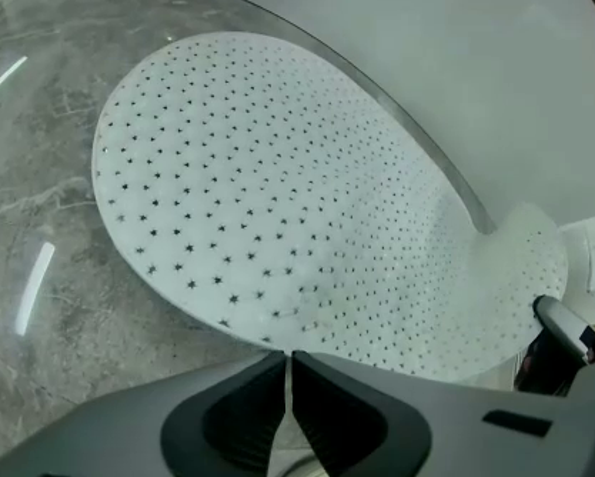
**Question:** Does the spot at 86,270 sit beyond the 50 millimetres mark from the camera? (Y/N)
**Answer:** Y.

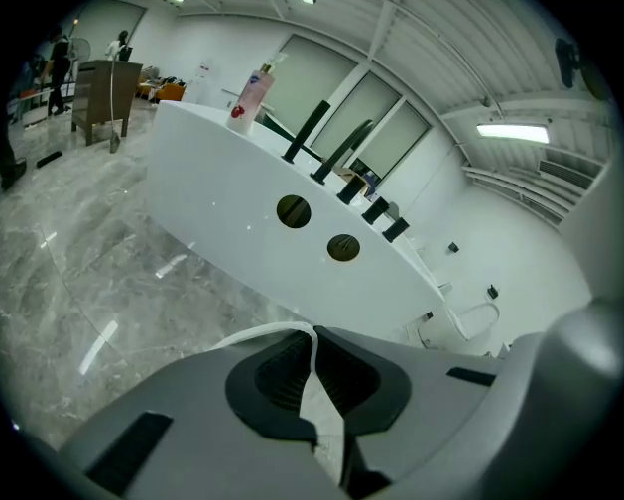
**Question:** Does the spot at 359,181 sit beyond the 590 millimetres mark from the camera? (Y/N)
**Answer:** N.

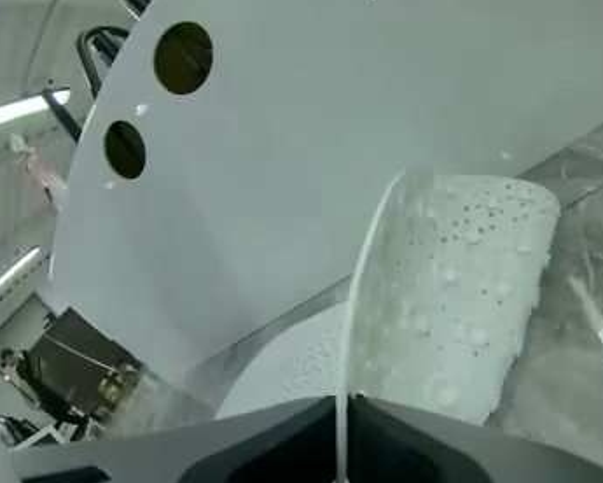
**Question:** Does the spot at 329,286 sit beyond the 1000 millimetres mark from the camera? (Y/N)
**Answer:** N.

